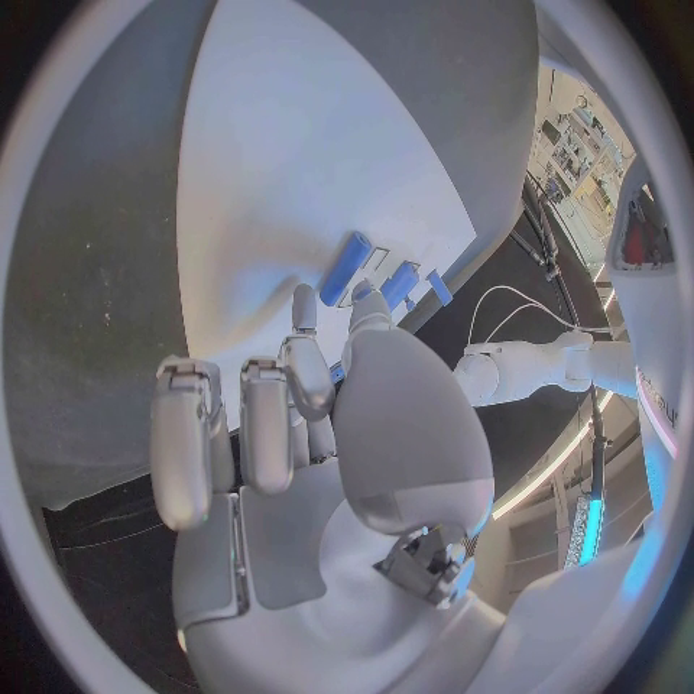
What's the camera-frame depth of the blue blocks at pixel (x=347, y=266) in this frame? The distance from the camera to the blue blocks at pixel (x=347, y=266) is 12.7 centimeters.
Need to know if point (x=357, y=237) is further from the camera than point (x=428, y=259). no
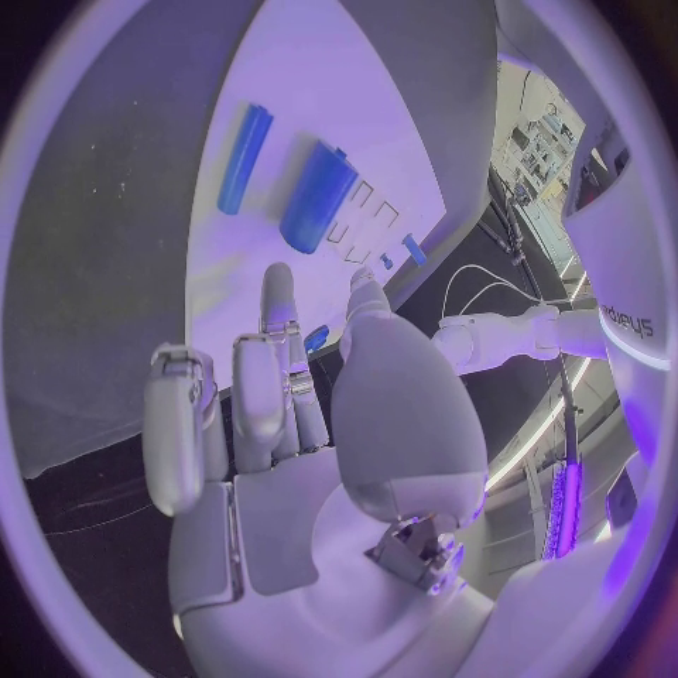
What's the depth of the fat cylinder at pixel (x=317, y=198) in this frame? The distance from the camera to the fat cylinder at pixel (x=317, y=198) is 11.1 centimeters.
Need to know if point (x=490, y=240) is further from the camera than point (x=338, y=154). yes
